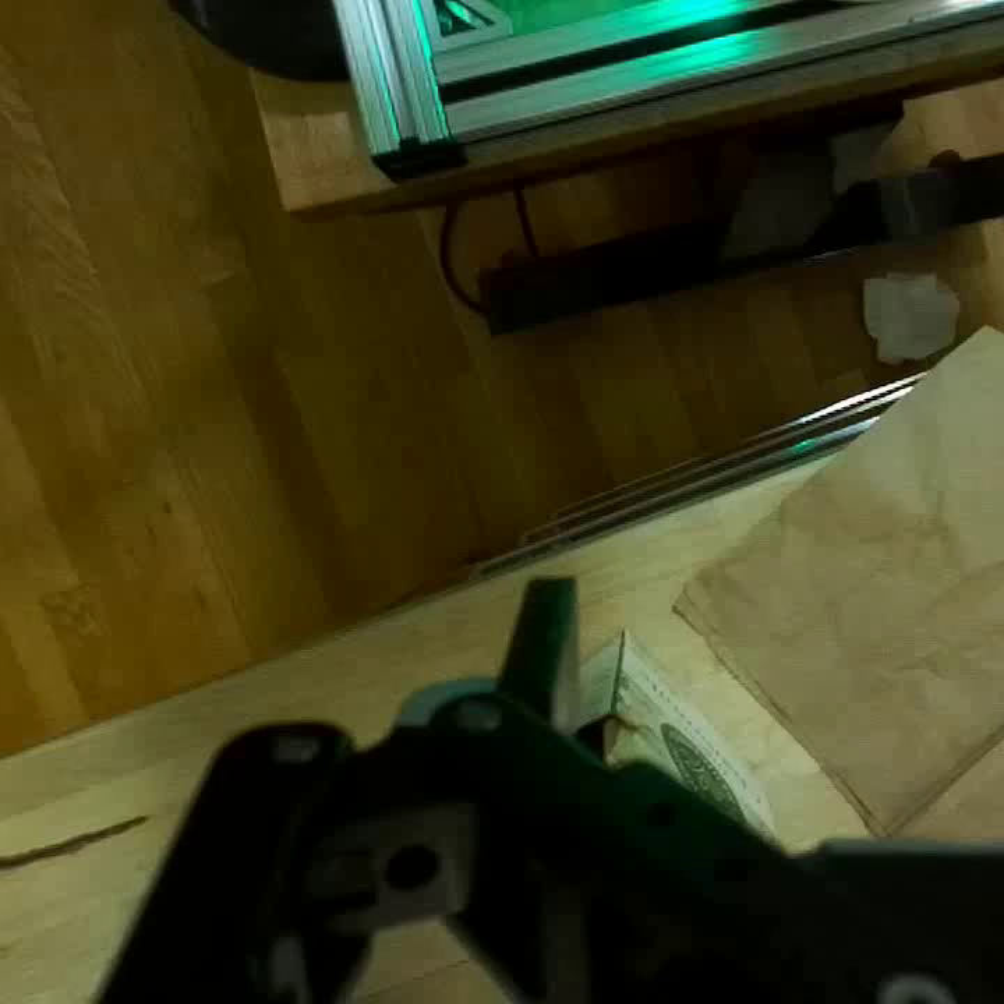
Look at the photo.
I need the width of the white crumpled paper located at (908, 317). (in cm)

11.4

